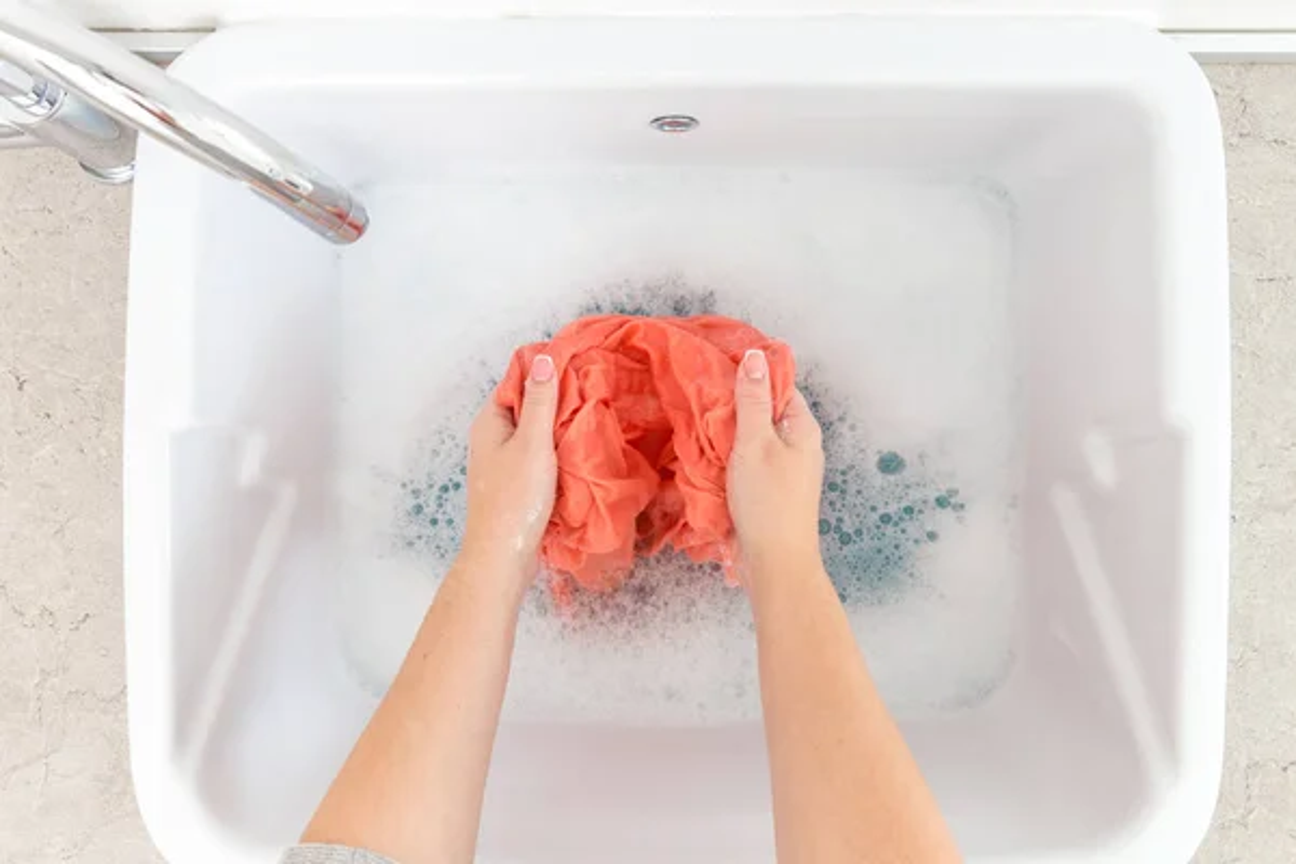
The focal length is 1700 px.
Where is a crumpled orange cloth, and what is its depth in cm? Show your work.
Pixel: (642, 437)
Opposite edges: (590, 588), (683, 318)
Span in the image = sqrt((683 - 590)**2 + (588 - 318)**2) = 286 px
Real span ~ 18.0 cm
Distance from the camera = focal length * real span / span in the image = 1700 * 18.0 / 286 = 107.0 cm
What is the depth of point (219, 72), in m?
0.984
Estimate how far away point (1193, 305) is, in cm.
96.0
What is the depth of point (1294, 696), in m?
1.117
